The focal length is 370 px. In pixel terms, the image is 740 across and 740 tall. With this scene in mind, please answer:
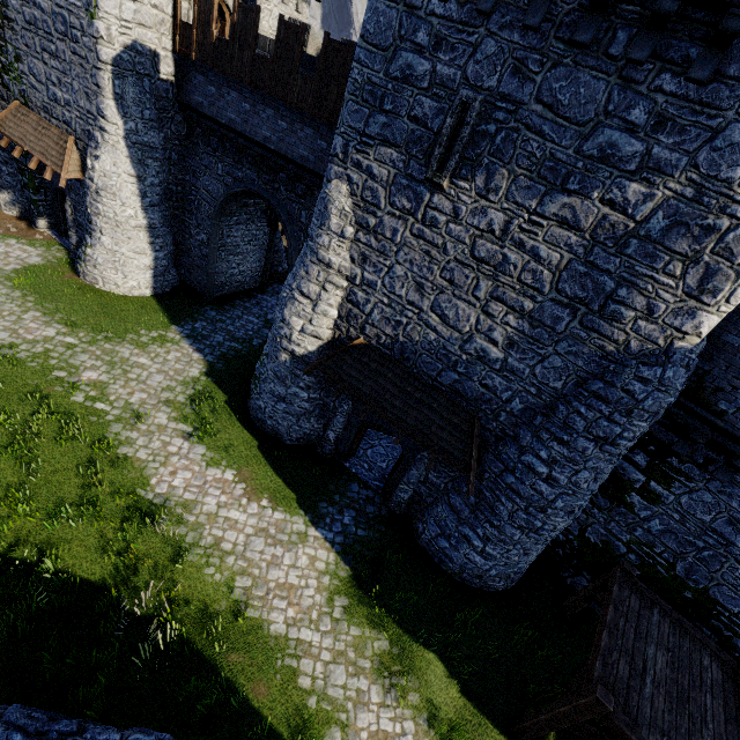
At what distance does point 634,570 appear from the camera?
1001cm

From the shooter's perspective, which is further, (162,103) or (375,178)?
(162,103)

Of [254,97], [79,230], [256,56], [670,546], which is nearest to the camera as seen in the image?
[670,546]

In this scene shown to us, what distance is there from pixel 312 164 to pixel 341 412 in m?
9.03

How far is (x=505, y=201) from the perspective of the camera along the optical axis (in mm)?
8297

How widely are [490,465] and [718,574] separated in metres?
6.64

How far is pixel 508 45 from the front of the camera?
24.0 ft

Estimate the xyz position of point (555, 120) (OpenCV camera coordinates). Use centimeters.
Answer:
(369, -495, 735)

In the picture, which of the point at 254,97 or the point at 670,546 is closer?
the point at 670,546

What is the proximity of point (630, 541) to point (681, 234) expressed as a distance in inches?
358

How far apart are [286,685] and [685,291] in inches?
472

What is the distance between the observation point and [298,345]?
12391mm

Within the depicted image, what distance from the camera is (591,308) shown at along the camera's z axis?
820cm

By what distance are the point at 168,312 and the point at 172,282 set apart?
2.51 metres

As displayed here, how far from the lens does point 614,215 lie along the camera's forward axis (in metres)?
7.42

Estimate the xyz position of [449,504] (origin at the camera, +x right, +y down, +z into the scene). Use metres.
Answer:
(2.56, 4.36, 11.98)

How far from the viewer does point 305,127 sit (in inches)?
515

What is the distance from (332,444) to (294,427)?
158 centimetres

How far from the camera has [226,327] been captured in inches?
730

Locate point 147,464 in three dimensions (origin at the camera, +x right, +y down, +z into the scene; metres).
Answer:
(-7.04, 2.98, 11.70)

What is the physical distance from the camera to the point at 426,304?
33.4ft

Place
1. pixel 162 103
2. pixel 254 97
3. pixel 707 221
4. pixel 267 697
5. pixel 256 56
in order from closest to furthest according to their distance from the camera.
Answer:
1. pixel 707 221
2. pixel 267 697
3. pixel 256 56
4. pixel 254 97
5. pixel 162 103

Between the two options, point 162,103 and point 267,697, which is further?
point 162,103
